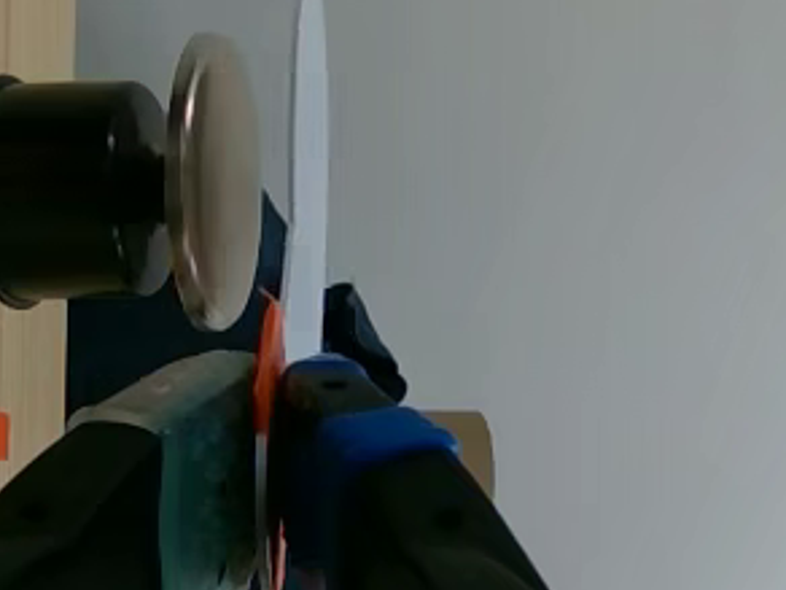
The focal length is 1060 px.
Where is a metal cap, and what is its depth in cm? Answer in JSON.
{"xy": [213, 119], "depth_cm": 16.8}
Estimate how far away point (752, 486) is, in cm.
118.9
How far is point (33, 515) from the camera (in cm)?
8.6
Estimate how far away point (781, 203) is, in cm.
98.4
